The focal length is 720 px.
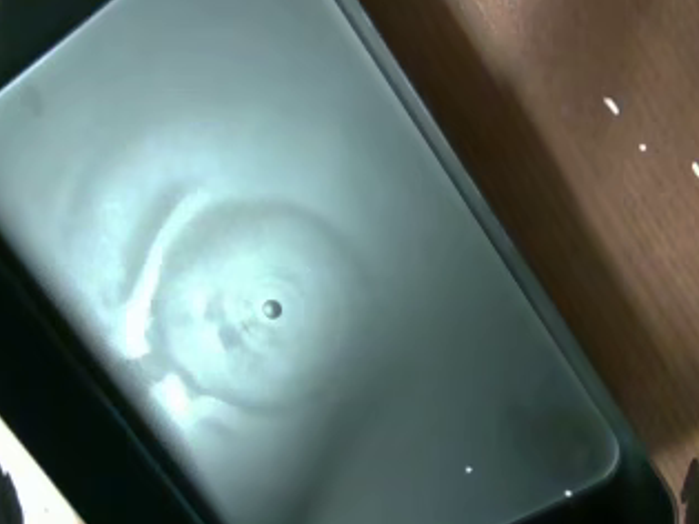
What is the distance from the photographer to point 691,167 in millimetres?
244

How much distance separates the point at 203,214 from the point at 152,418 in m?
0.090

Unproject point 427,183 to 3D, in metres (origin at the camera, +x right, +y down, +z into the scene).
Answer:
(0.027, -0.028, 0.253)

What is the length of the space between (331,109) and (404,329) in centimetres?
8.5

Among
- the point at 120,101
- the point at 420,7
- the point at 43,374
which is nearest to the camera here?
the point at 420,7

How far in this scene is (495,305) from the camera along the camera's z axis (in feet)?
0.862

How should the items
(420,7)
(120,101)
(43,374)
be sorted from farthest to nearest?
(43,374), (120,101), (420,7)

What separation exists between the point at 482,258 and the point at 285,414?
100 mm

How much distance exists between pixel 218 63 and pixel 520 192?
0.378ft

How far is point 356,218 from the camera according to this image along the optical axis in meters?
0.261

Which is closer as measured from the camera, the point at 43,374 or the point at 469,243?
the point at 469,243

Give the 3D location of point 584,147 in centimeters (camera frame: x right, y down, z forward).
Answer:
(8.1, -3.9, 24.6)

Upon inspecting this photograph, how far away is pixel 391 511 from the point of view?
0.294m

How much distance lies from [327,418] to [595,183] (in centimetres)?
13.4

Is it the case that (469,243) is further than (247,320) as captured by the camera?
No

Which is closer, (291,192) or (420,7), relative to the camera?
(420,7)

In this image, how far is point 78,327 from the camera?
0.289 m

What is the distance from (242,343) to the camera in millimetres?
281

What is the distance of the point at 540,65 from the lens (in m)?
0.241

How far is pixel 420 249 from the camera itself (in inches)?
10.27

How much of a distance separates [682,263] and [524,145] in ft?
0.229

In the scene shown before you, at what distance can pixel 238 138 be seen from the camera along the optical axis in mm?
258

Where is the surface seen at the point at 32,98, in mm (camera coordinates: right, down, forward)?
(-118, -61, 264)
